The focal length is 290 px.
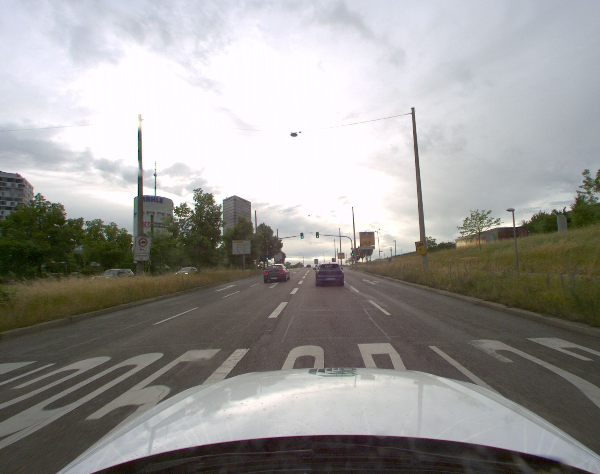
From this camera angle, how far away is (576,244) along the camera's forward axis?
57.6 ft

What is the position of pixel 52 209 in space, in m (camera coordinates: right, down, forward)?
(-28.54, -3.01, 37.60)

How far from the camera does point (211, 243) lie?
2780 cm

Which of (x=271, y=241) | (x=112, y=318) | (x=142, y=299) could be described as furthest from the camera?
(x=271, y=241)

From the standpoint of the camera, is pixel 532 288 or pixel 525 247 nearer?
pixel 532 288

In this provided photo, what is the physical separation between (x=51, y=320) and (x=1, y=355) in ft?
11.3

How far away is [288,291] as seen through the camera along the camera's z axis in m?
15.2

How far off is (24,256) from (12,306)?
1225 inches

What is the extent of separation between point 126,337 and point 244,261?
37.2 m

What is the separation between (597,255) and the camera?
14.1m

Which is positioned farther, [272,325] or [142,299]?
[142,299]

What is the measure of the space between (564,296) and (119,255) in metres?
55.5

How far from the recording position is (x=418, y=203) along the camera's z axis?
19770 mm

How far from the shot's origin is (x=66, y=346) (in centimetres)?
662

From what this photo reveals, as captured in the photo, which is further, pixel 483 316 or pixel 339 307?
pixel 339 307

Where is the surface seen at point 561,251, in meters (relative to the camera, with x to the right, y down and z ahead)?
(16.93, 0.92, 17.37)

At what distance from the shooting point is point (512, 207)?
17.3 metres

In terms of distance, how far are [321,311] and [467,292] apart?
5.84m

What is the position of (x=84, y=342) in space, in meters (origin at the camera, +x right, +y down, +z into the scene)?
(-4.66, 2.31, 6.81)

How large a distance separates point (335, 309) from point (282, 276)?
43.5 ft

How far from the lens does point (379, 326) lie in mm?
6569

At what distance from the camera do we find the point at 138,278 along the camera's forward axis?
653 inches

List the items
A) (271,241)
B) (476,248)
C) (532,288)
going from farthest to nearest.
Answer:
(271,241) > (476,248) > (532,288)
